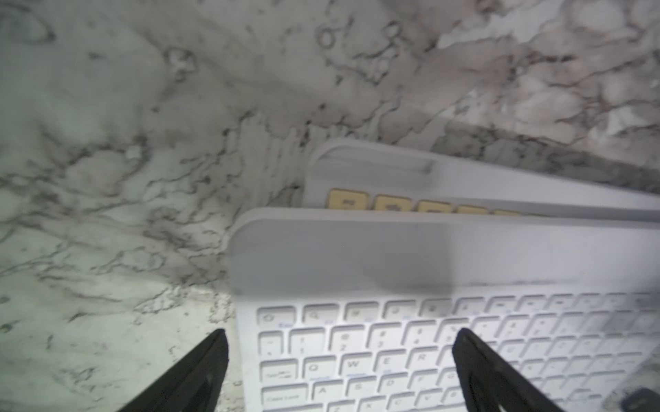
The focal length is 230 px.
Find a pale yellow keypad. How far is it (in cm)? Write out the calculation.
Pixel: (390, 203)
Opposite edges: (374, 202), (411, 204)
Size in pixels = sqrt((411 - 374)**2 + (204 - 202)**2) = 37 px
Real size ~ 1.4 cm
Depth = focal length * real size / size in pixels = 230 * 1.4 / 37 = 8.7 cm
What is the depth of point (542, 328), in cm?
11.8
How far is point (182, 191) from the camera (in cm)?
8.6
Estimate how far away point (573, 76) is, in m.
0.090
